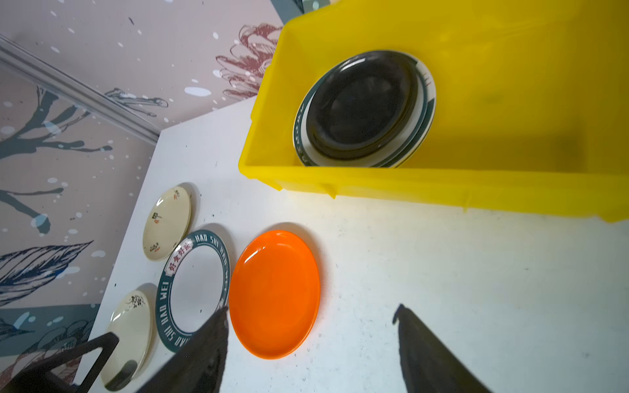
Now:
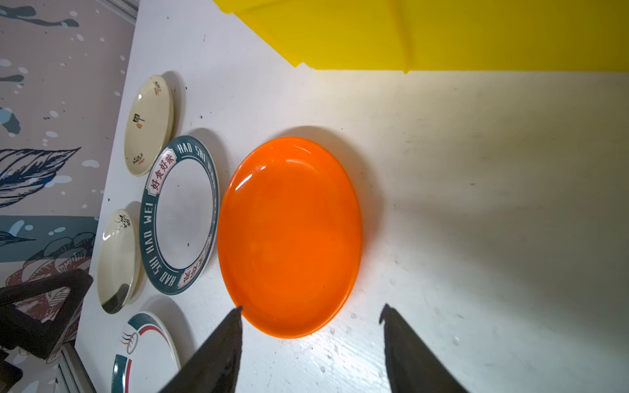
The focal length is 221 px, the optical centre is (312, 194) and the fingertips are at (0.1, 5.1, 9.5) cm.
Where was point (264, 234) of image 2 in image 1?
[261, 290]
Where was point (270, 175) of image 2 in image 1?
[266, 253]
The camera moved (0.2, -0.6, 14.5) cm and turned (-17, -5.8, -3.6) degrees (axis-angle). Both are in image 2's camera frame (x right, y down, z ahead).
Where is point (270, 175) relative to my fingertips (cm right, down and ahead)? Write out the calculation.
In image 1: (266, 253)
Lens distortion: small
Corrected for the turn = (266, 253) rotated by (17, 5.8, 3.6) degrees = (289, 184)
Parallax in x = 289 − 270 = 19 px
Pixels from centre = 289 − 312 = -23 px
Depth = (focal length × move right − pixels from centre × move ahead) ÷ parallax = (221 × 0.2 − (-23) × 14.5) ÷ 19 = (44.2 − (-333.5)) ÷ 19 = 377.7 ÷ 19 = 19.9 cm
Right of the camera = (x − centre x) × depth ÷ focal length = (270 − 312) × 19.9 ÷ 221 = -3.8 cm
Down from the camera = (y − centre y) × depth ÷ focal length = (175 − 194) × 19.9 ÷ 221 = -1.7 cm
From the fingertips = (right, down, depth) − fingertips = (-3.8, -1.7, 19.9) − (0.1, 5.1, 9.5) = (-3.9, -6.8, 10.4) cm
Would the fingertips close on that exact spot? no
